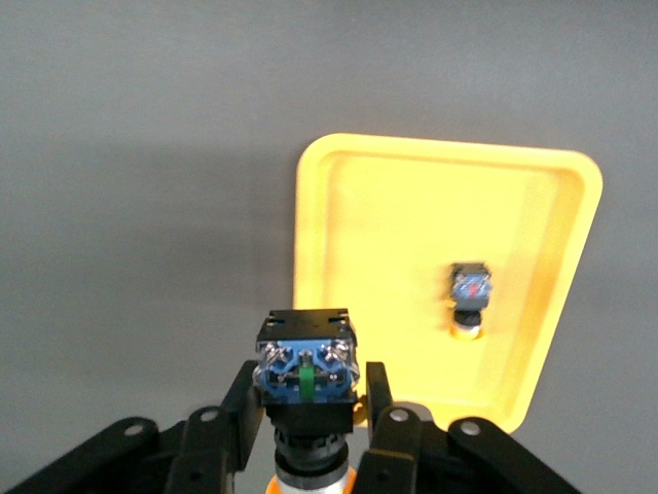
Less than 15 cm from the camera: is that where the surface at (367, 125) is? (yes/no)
No
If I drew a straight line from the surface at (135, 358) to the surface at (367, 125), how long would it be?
About 39.7 cm
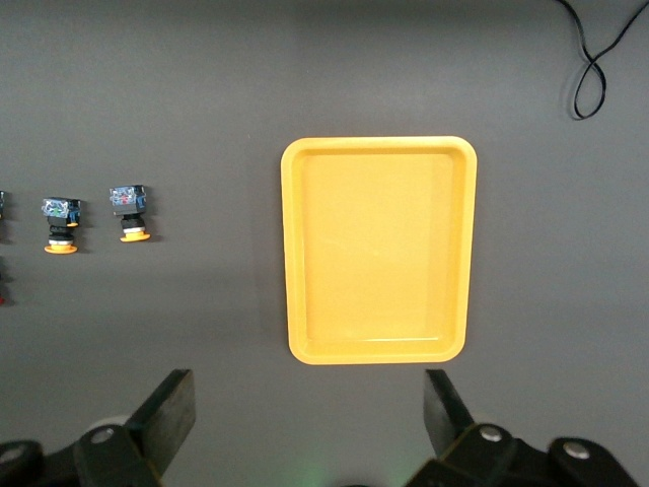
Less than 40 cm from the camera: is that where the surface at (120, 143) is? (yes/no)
No
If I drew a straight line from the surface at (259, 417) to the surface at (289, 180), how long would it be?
About 39.9 cm
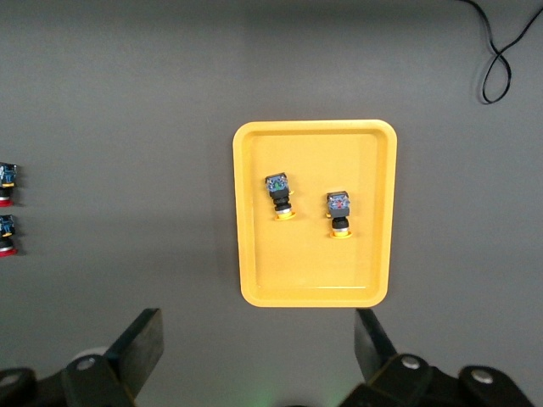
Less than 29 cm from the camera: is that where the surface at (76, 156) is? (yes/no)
No
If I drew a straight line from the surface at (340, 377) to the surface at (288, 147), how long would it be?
About 47.8 cm
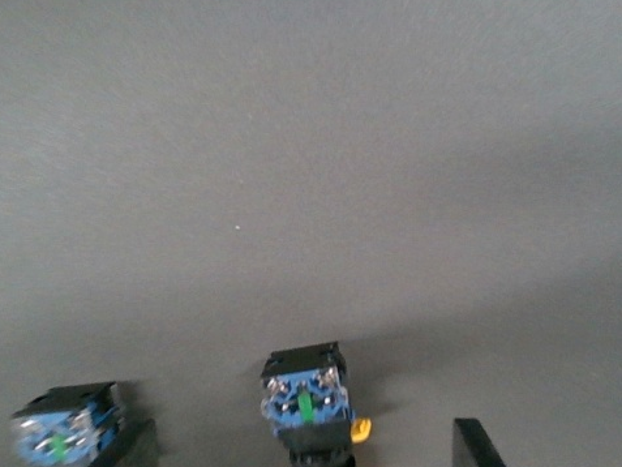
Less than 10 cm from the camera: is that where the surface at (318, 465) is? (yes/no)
No
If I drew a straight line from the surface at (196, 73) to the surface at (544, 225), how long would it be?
About 16.4 cm
